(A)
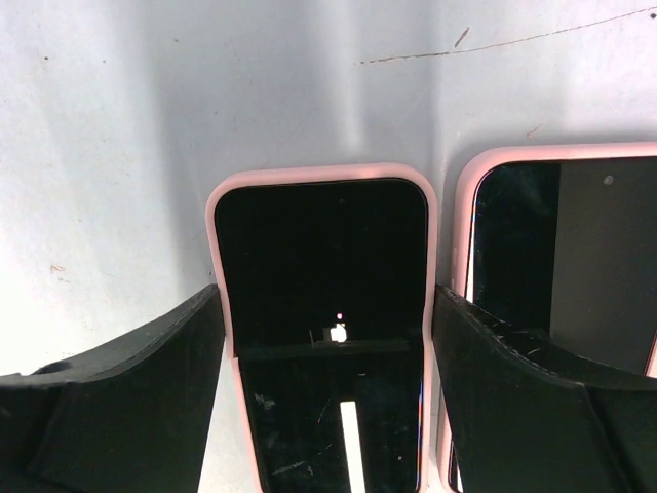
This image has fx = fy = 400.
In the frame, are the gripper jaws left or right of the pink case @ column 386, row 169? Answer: left
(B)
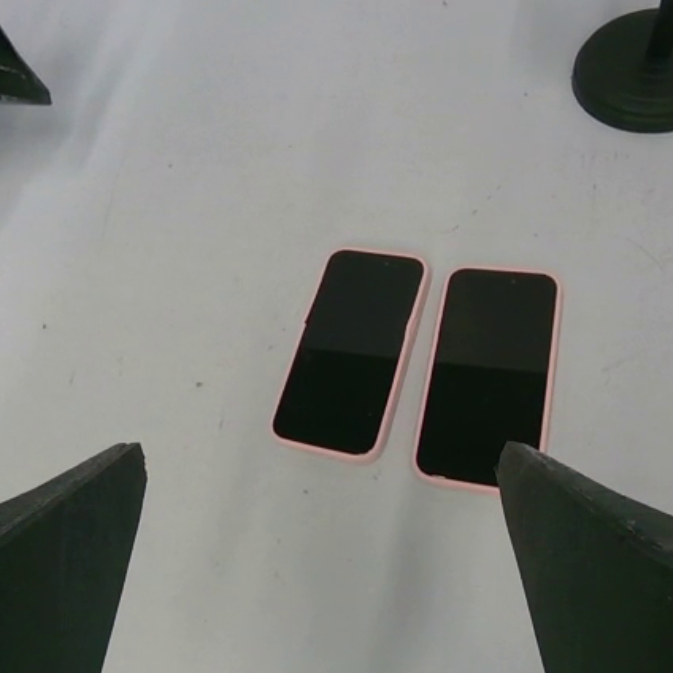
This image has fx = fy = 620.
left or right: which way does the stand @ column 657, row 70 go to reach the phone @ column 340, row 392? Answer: left
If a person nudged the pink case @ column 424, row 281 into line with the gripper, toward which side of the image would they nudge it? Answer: left
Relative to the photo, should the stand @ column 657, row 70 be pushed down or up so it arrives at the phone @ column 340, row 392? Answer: down
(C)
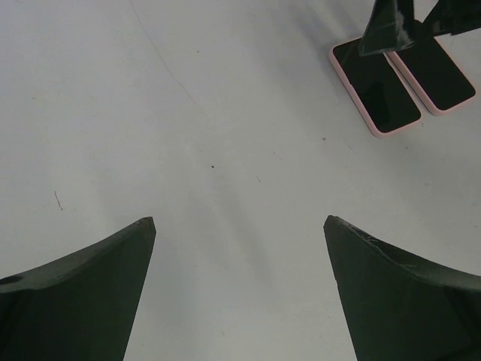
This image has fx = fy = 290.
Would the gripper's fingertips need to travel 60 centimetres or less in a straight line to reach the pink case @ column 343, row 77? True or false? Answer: True
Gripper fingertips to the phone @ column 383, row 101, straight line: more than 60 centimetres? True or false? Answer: False
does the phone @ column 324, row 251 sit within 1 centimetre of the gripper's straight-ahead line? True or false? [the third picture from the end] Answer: False
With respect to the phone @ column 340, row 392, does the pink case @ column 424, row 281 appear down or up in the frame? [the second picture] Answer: up
